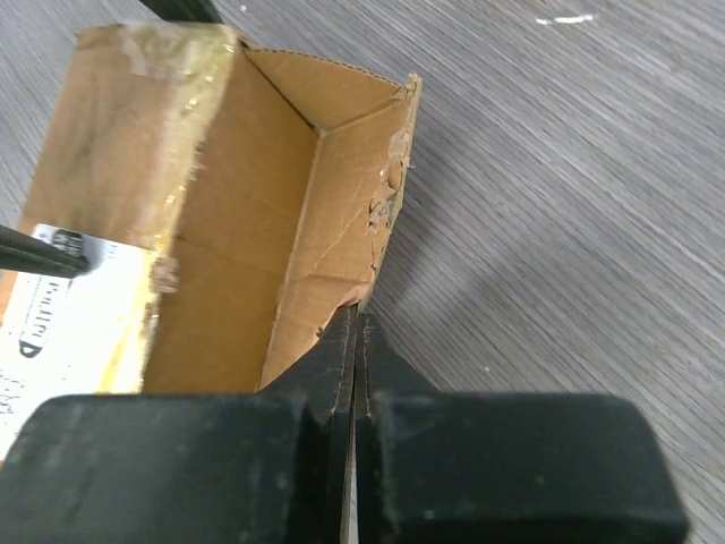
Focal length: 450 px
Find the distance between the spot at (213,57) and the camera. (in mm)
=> 139 mm
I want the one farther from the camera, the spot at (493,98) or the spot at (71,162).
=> the spot at (493,98)
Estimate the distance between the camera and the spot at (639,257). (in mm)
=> 160 mm
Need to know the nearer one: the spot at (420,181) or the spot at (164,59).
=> the spot at (164,59)
